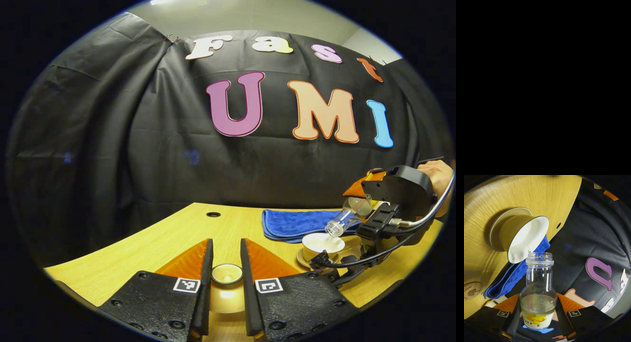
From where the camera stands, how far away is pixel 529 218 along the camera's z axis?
0.083m

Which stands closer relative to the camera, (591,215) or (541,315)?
(541,315)

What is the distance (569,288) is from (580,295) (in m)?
0.118

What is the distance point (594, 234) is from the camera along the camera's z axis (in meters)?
0.484

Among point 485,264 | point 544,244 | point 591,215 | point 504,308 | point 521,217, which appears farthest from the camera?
point 591,215

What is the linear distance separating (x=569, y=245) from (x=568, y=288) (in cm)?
36.8

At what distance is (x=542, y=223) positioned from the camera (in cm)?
12.4

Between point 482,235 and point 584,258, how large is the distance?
1.990 feet

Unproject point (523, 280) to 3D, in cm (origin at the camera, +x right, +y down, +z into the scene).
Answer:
(-18.0, 18.8, 50.5)

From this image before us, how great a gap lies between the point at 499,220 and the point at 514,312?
14.6 cm

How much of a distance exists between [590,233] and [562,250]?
29.4cm

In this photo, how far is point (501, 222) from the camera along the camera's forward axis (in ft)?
0.279

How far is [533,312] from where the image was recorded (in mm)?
76

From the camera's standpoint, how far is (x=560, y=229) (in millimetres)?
561

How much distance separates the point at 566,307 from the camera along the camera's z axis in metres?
0.078

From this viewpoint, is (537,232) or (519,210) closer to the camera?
(519,210)

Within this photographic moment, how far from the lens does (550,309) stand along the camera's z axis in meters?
0.084

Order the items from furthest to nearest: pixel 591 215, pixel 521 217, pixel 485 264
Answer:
pixel 591 215 > pixel 485 264 > pixel 521 217

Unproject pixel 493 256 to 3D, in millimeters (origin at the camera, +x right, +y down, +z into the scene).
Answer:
(-130, -5, 146)

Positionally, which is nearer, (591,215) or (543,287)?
(543,287)

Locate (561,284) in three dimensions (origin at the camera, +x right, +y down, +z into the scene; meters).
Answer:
(0.106, 0.213, 0.498)

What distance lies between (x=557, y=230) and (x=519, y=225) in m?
0.505

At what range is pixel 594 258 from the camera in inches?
20.62
